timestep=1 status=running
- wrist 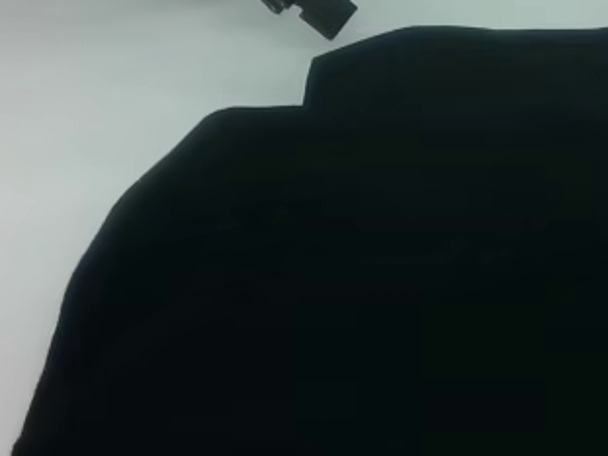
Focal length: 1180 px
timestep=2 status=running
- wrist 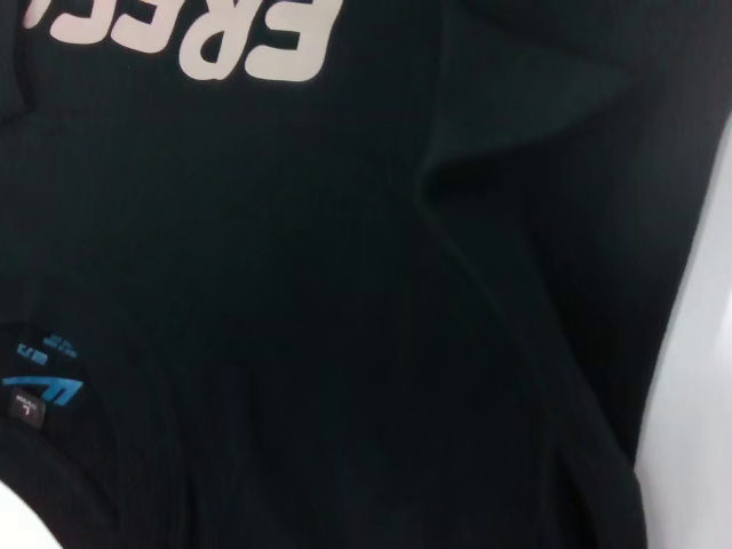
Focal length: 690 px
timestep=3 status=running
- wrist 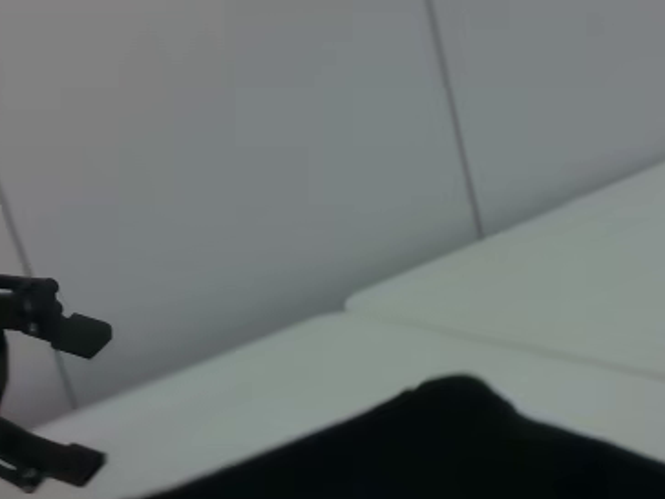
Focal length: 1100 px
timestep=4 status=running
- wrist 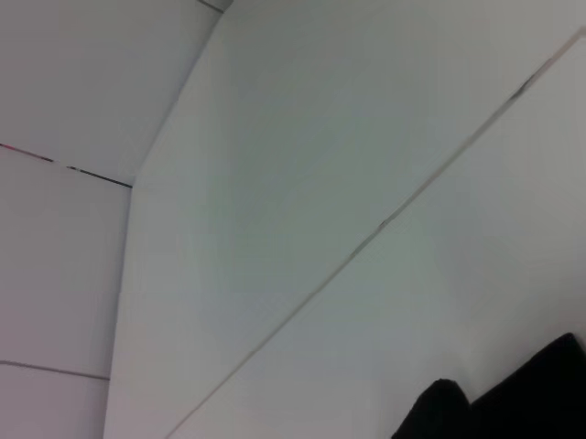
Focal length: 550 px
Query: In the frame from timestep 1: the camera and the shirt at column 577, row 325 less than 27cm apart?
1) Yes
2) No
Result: 2
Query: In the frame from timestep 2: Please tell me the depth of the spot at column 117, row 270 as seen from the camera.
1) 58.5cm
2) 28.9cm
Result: 2
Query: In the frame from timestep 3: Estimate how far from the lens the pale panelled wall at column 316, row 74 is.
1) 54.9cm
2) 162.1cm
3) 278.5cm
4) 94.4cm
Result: 4
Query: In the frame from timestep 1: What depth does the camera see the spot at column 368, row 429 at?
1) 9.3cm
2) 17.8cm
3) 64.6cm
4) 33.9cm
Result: 4
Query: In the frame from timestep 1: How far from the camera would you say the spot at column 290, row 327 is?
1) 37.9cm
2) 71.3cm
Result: 1
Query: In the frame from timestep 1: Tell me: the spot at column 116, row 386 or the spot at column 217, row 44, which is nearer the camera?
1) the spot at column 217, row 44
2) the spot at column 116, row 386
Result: 2
